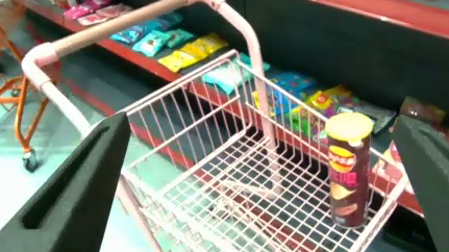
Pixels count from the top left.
The yellow lid — how wide is it in reality (cm)? Return JSON.
Answer:
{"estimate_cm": 6.7}
